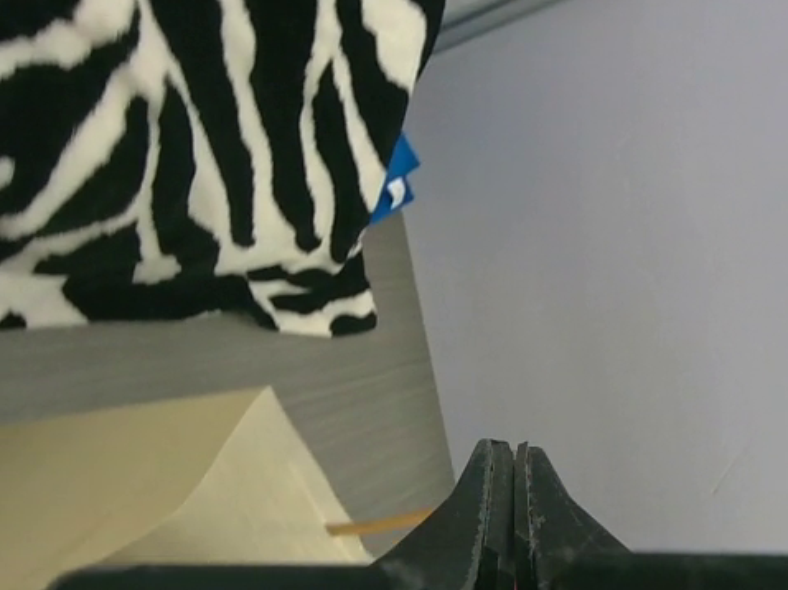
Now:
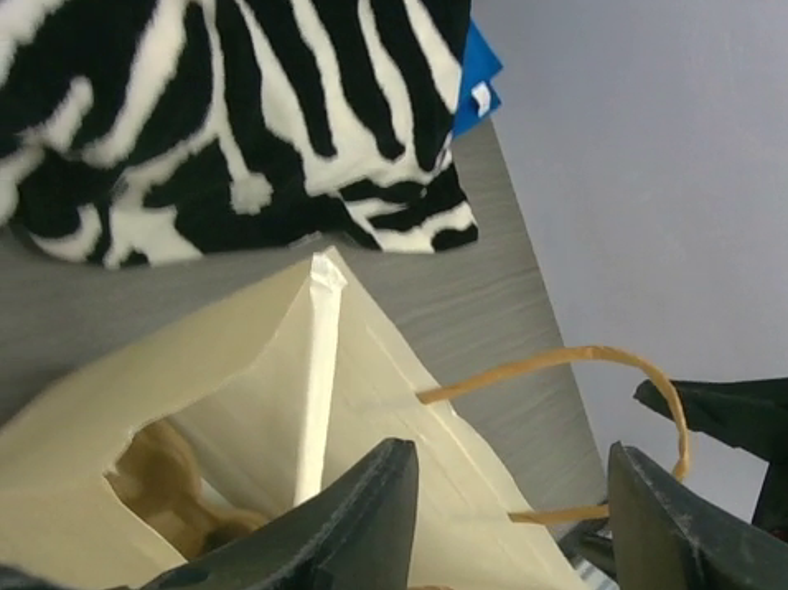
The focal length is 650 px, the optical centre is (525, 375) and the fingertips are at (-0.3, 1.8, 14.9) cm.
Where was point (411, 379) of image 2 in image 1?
[321, 509]
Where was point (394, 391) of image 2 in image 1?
[302, 519]
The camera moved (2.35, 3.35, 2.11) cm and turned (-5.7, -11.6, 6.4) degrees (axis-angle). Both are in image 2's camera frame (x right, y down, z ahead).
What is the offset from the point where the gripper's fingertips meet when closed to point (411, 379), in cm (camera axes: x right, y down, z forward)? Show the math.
Match in image 1: (321, 509)
Lens distortion: small
Without the rotation = (321, 509) rotated by (5.7, 11.6, -6.4) degrees = (472, 452)
Parallax in y = 452 - 379 = 73 px
Pixels from centre = 452 - 375 = 77 px
Depth = (focal length * move down - pixels from centre * move ahead) / parallax = (650 * 3.35 - 77 * 2.11) / 73 = (2177.5 - 162.47) / 73 = 2015.03 / 73 = 27.6 cm
Right of the camera = (x - centre x) * depth / focal length = (411 - 525) * 27.6 / 650 = -4.8 cm
Down from the camera = (y - centre y) * depth / focal length = (379 - 375) * 27.6 / 650 = 0.2 cm
From the fingertips = (right, down, depth) - fingertips = (-4.8, 0.2, 27.6) - (-0.3, 1.8, 14.9) = (-4.5, -1.6, 12.7) cm
Between the fingers? no
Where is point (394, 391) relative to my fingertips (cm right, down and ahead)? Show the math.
Match in image 1: (302, 519)
Lens distortion: small
Without the rotation = (302, 519) rotated by (5.7, 11.6, -6.4) degrees = (456, 463)
Parallax in y = 463 - 391 = 72 px
Pixels from centre = 463 - 375 = 88 px
Depth = (focal length * move down - pixels from centre * move ahead) / parallax = (650 * 3.35 - 88 * 2.11) / 72 = (2177.5 - 185.68) / 72 = 1991.82 / 72 = 27.7 cm
Right of the camera = (x - centre x) * depth / focal length = (394 - 525) * 27.7 / 650 = -5.6 cm
Down from the camera = (y - centre y) * depth / focal length = (391 - 375) * 27.7 / 650 = 0.7 cm
From the fingertips = (right, down, depth) - fingertips = (-5.6, 0.7, 27.7) - (-0.3, 1.8, 14.9) = (-5.3, -1.1, 12.8) cm
Between the fingers? no
